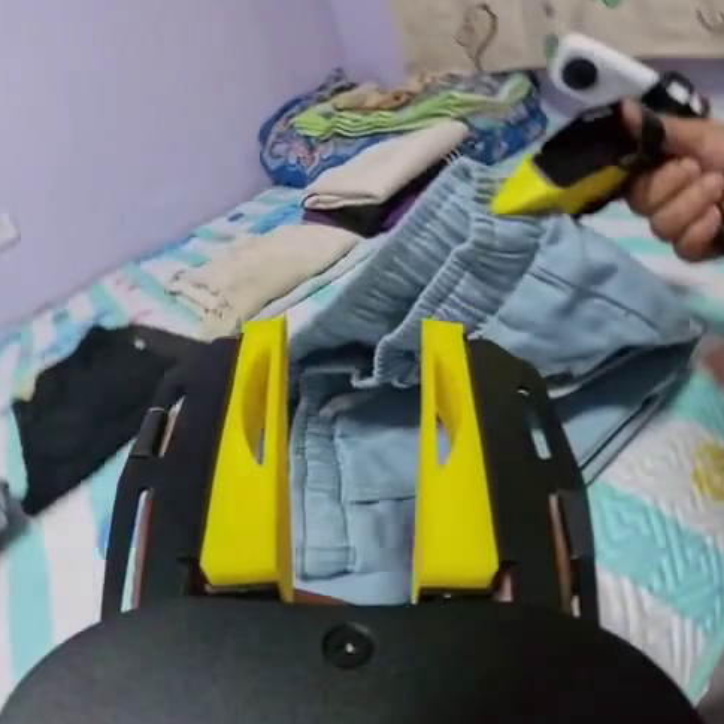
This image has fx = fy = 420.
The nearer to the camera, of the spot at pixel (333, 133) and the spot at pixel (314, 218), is the spot at pixel (314, 218).
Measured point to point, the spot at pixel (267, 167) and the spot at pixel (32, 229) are 1.08m apart.
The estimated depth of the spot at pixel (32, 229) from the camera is 1.30m.
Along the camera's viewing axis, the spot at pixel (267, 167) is 1.79m out.
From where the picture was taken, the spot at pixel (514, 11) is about 1.15m away.
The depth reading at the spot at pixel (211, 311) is 0.84m.
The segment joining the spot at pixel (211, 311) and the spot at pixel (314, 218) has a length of 0.48m.
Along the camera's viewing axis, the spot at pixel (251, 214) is 1.60m out.
